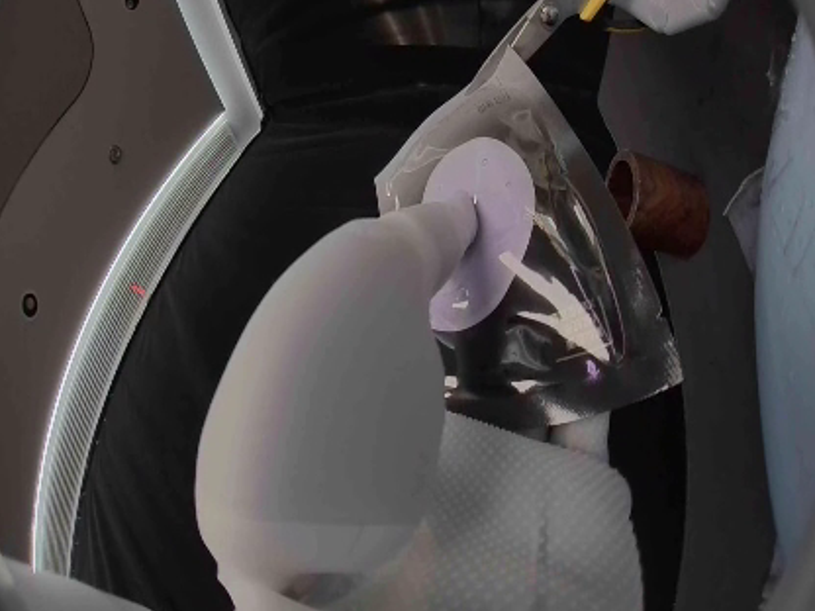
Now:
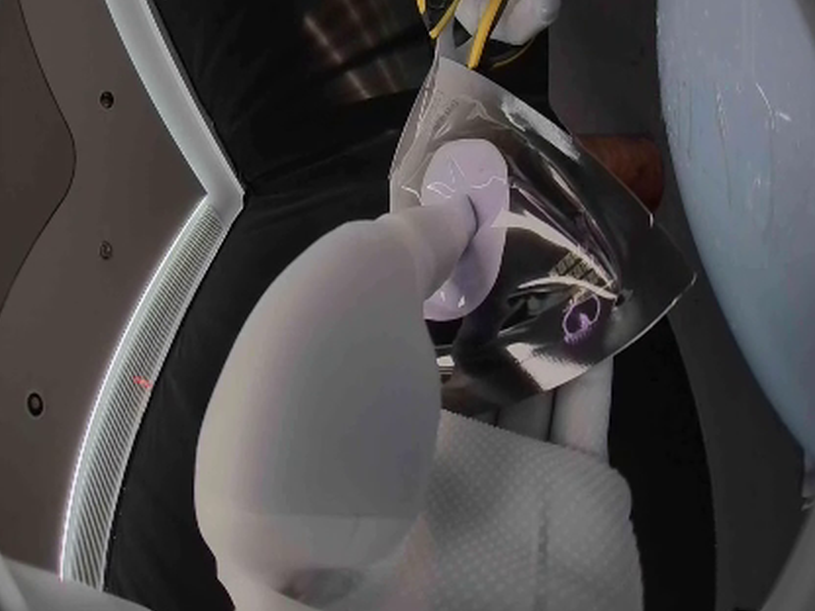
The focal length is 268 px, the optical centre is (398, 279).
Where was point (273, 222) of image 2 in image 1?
[289, 151]
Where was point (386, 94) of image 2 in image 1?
[422, 45]
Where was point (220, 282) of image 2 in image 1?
[228, 203]
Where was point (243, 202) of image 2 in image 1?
[261, 125]
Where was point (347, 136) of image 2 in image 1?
[377, 78]
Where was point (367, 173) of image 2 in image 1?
[392, 121]
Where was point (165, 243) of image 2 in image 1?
[176, 156]
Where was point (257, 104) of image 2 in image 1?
[287, 28]
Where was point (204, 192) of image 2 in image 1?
[222, 109]
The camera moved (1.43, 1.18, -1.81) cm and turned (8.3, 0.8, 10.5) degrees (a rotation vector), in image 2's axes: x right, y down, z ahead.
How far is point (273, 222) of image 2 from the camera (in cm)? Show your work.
In image 1: (289, 151)
Lens distortion: too large to triangulate
Depth ≈ 127.0 cm
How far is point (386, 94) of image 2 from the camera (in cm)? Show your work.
In image 1: (422, 45)
Lens distortion: too large to triangulate
Depth ≈ 104.6 cm
